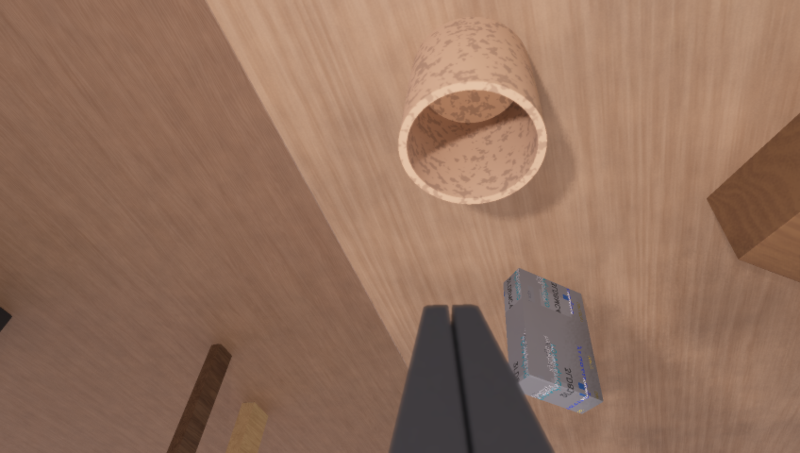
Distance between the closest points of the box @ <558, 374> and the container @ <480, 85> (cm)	12.4
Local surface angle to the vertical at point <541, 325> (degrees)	0
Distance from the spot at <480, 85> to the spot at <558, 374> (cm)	20.0
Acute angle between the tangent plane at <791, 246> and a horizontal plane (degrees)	0
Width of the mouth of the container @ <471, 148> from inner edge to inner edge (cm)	5.7
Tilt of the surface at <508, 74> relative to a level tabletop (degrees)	90
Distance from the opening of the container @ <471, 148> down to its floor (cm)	6.4
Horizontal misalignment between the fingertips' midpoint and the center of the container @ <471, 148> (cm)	4.5
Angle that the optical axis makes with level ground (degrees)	46
